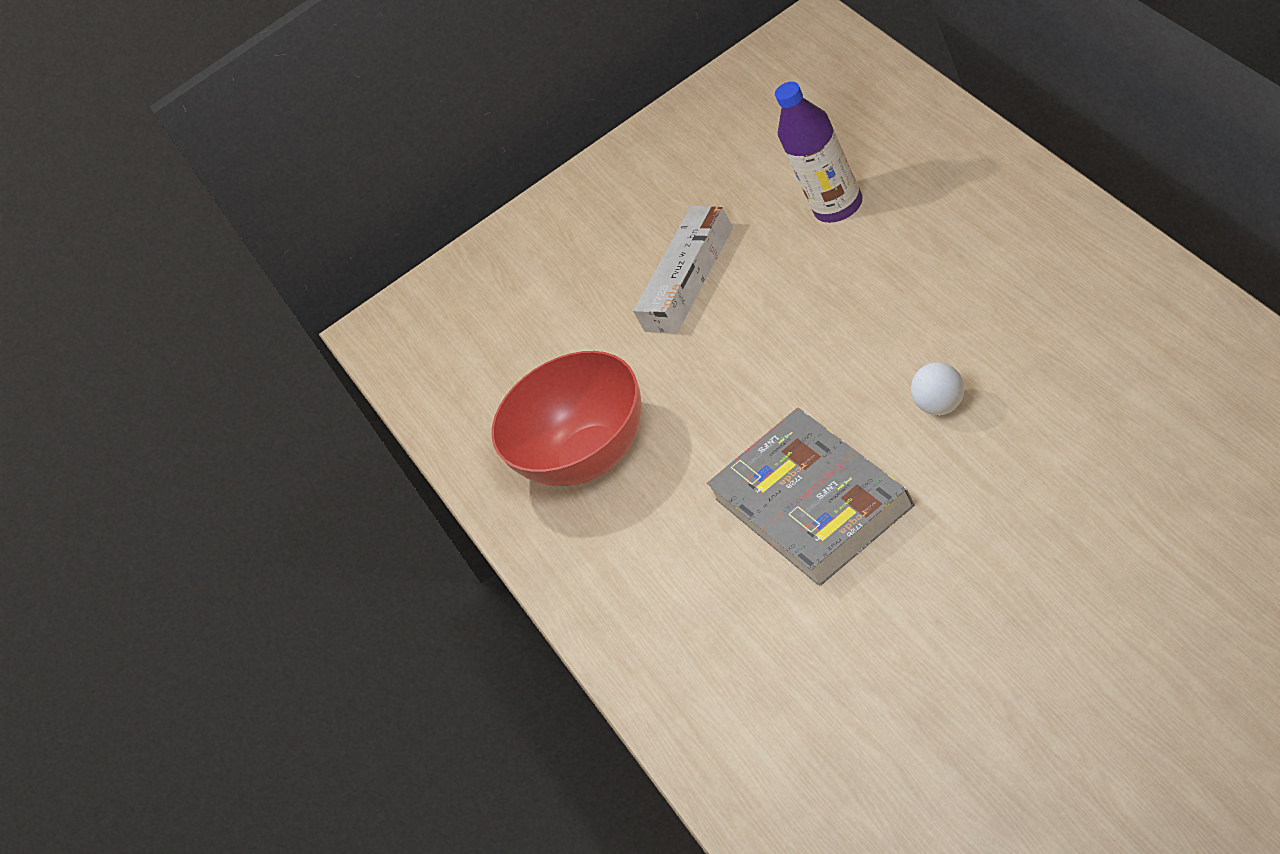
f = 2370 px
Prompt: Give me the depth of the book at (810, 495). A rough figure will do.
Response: about 2.5 m

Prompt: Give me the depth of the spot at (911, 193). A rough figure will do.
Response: about 2.8 m

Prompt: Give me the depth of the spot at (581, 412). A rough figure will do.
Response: about 2.8 m

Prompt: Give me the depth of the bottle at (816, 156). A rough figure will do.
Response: about 2.8 m

